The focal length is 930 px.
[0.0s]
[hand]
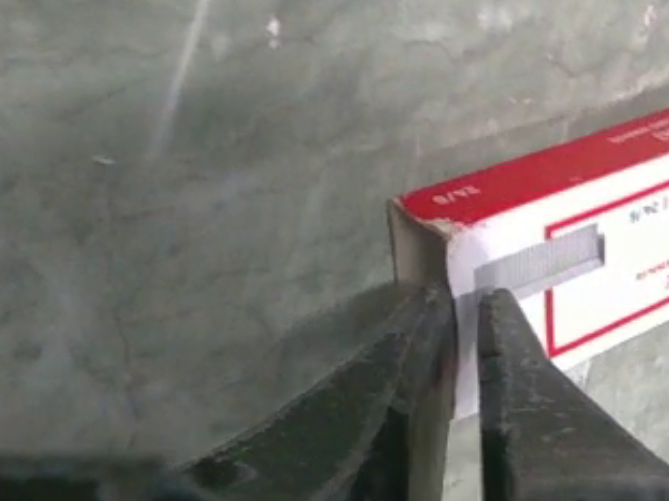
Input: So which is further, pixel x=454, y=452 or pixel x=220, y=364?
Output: Pixel x=220, y=364
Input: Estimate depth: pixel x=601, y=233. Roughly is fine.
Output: 158mm
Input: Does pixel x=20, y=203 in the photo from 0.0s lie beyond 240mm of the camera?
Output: No
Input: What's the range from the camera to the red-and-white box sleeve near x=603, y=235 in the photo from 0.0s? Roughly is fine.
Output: 158mm
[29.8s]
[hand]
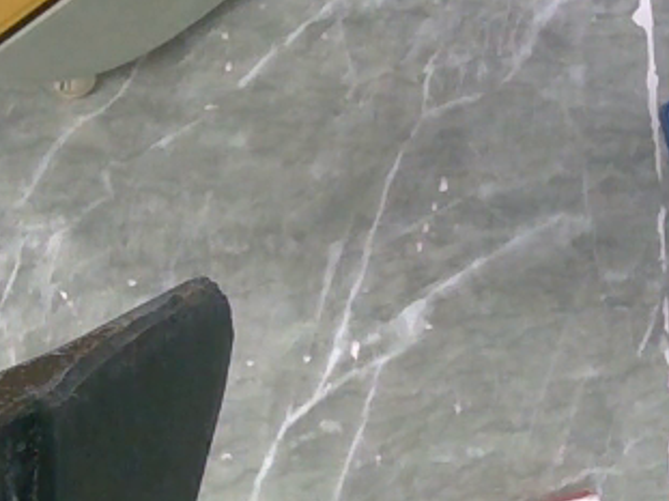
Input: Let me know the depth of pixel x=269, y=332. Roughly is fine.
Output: 400mm
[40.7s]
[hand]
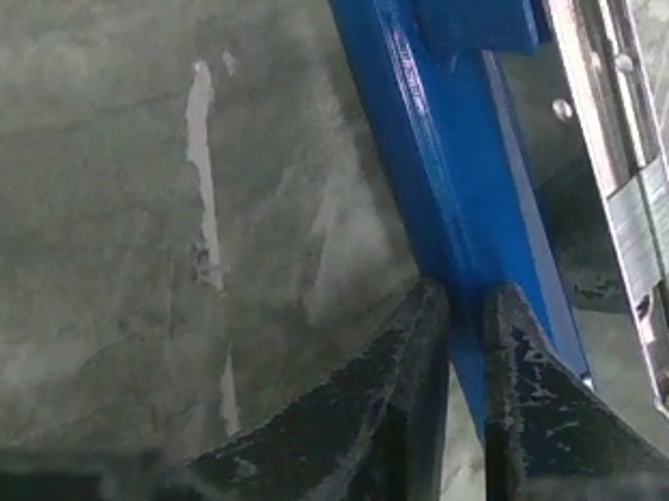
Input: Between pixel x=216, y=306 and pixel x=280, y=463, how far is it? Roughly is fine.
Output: 56mm
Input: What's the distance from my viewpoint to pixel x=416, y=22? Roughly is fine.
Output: 123mm
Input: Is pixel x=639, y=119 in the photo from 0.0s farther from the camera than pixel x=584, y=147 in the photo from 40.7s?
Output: Yes
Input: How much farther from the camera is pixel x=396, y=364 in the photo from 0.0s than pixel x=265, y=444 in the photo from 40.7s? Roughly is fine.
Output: 20mm
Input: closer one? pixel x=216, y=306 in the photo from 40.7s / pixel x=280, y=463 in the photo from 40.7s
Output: Pixel x=280, y=463 in the photo from 40.7s
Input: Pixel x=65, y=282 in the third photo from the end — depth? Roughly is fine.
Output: 137mm
